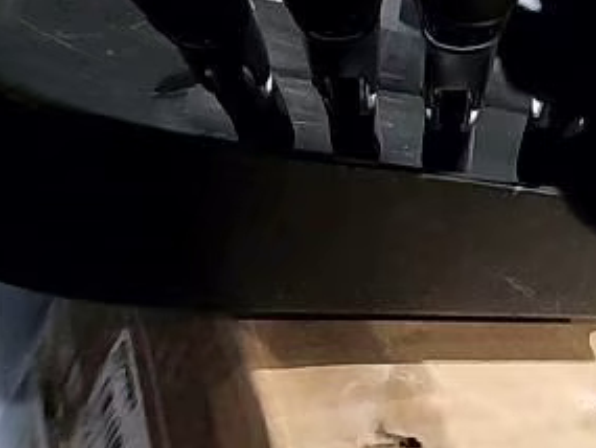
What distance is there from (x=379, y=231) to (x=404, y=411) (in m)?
0.037

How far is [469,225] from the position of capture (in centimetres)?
11.7

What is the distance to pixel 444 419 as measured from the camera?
4.93 inches

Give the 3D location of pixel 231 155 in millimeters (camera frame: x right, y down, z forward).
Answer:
(-9, -10, 101)

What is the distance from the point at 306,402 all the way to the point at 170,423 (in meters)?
0.042

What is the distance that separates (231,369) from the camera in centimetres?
12.7

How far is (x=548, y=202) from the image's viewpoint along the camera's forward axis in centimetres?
11.1

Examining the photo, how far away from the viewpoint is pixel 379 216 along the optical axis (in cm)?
11.2

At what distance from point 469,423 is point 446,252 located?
0.037m

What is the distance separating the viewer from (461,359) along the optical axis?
138 millimetres

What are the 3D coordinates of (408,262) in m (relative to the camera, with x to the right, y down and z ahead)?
(0.021, 0.007, 0.120)

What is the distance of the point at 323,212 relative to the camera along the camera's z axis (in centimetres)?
10.9

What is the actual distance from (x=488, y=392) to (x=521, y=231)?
3.7 cm

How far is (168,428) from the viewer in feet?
0.480

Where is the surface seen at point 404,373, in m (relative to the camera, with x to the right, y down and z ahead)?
(0.022, 0.031, 0.130)

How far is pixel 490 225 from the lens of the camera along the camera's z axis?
0.118 metres

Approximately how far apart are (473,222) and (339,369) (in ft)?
0.126
